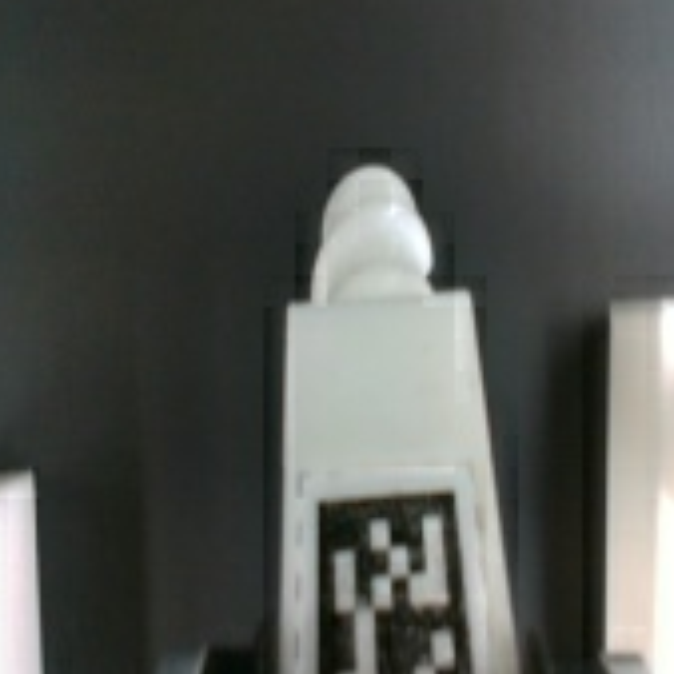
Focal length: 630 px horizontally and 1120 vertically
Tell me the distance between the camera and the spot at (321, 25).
About 20.2 cm.

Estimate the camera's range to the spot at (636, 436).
About 19.8 cm.

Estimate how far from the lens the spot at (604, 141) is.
About 20.6 cm.

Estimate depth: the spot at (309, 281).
About 20.3 cm.

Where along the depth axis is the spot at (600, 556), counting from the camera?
About 20.9 cm.

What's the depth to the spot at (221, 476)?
About 20.2 cm.

